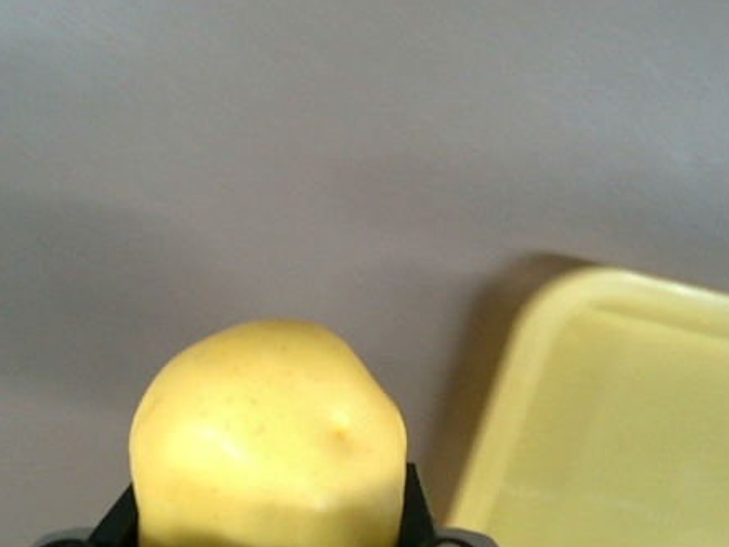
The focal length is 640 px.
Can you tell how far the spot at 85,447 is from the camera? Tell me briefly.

11.9 inches, roughly.

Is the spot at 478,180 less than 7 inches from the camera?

nope

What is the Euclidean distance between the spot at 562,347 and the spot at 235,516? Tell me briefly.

I'd say 8.5 inches.

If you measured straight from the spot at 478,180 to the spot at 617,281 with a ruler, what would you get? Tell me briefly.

Just about 2.8 inches.

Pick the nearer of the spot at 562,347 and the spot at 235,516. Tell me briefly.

The spot at 235,516 is closer to the camera.

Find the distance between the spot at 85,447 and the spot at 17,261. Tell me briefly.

Looks like 3.8 inches.

